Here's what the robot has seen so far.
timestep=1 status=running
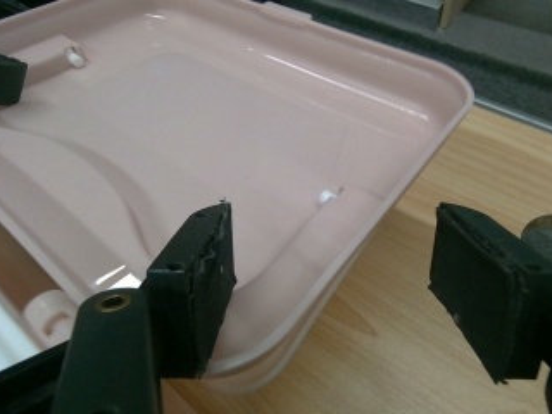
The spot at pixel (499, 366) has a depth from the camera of 0.070 metres.
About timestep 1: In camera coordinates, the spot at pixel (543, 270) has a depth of 0.064 metres.
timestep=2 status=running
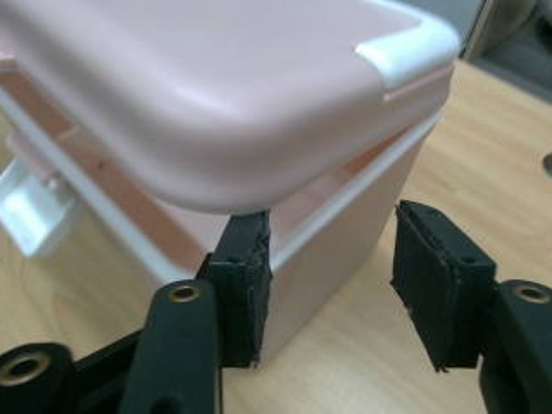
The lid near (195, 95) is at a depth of 0.085 metres.
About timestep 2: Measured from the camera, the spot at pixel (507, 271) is 0.264 metres away.
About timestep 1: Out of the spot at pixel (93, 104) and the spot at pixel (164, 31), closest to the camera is the spot at pixel (93, 104).
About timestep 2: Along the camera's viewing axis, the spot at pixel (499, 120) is 0.370 metres out.
